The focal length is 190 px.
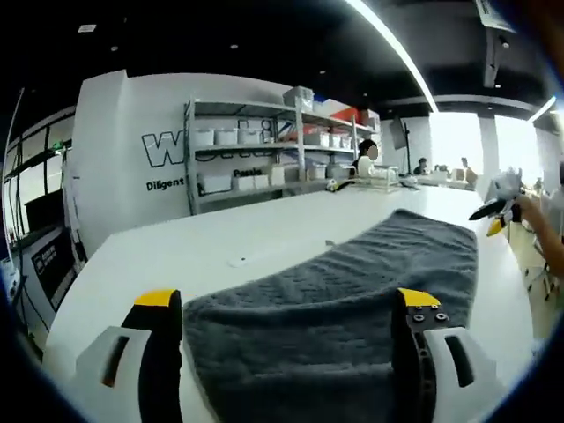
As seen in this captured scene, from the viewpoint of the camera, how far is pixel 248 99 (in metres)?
2.659

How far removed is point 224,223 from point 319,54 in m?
3.153

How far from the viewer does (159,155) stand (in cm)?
195.6

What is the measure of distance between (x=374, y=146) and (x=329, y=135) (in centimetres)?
126.1

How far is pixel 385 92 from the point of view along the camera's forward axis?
11.839ft

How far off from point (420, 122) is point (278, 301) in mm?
6802

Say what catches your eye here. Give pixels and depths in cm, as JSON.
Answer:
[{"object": "grey towel", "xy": [352, 300], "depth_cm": 22.8}, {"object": "bench stand metal shelves", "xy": [282, 144], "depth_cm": 244.8}, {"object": "white bench", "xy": [221, 238], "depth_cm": 53.9}]

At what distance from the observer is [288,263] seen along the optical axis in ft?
1.208

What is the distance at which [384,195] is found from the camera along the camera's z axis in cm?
108.1

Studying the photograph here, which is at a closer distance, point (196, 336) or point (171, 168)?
point (196, 336)

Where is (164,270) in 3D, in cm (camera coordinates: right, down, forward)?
(-27.3, 13.5, 34.2)

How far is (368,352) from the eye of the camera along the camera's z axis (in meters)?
0.140

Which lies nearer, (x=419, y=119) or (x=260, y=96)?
(x=260, y=96)

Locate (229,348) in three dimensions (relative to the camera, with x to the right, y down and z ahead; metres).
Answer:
(-0.063, 0.156, 0.162)

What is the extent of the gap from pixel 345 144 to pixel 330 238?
133.62 inches

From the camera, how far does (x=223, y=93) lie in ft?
7.801

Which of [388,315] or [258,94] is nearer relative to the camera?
[388,315]

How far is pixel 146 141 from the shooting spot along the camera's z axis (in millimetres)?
1798
